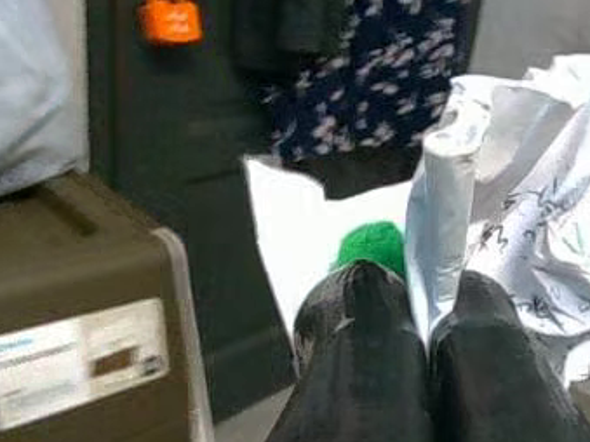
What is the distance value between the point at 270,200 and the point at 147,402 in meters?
0.34

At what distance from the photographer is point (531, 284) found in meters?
0.11

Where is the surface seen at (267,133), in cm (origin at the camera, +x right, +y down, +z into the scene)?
(-4.2, -13.6, 111.3)

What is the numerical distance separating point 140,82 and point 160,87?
1.31 inches

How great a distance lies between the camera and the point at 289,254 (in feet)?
0.41

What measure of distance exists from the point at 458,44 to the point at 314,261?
1147 mm

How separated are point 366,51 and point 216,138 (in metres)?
0.29

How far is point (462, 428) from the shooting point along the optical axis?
6.3 cm

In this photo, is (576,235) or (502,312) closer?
(502,312)

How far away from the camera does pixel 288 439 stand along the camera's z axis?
64 mm

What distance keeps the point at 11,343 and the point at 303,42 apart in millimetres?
644

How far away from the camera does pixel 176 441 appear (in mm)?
450

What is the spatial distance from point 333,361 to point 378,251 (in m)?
0.05

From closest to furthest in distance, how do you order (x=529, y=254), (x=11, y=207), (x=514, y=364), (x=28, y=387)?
(x=514, y=364)
(x=529, y=254)
(x=28, y=387)
(x=11, y=207)

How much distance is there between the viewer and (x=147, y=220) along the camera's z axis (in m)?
0.47

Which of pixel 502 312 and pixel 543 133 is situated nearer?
pixel 502 312

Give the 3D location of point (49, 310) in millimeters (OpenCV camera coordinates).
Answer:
(-134, 50, 392)

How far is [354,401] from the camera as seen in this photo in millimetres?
63

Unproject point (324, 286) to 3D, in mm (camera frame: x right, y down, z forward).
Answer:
(4, 9, 91)

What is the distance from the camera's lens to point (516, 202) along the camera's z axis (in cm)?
11.6

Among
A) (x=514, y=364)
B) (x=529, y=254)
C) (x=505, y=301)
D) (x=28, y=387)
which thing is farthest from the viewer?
(x=28, y=387)

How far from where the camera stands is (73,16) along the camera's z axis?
2.764ft

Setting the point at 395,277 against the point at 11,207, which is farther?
the point at 11,207
